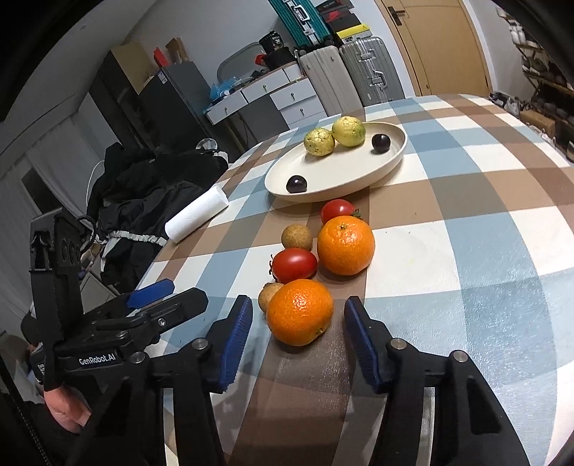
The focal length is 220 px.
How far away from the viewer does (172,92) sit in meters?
1.417

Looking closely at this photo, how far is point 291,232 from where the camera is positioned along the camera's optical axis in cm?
18.3

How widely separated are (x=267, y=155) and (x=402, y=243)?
41.6 centimetres

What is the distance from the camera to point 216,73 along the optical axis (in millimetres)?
1640

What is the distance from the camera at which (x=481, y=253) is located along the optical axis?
0.112 meters

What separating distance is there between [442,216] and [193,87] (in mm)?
2424

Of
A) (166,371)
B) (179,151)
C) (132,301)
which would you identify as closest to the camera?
(166,371)

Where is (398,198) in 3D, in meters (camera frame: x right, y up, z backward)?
(0.094, 0.047, -0.187)

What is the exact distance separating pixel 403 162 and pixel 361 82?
1.519 meters

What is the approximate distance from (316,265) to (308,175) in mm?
173

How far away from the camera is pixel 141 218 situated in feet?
1.924

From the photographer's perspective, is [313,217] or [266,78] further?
[266,78]

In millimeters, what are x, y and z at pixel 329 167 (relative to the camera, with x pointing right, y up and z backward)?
(43, 110, -283)

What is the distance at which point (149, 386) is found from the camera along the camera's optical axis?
53 millimetres

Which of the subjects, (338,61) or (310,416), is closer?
(310,416)

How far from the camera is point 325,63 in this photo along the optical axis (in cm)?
115.8

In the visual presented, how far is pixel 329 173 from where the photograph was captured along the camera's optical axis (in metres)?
0.272

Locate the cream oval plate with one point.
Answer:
(390,157)
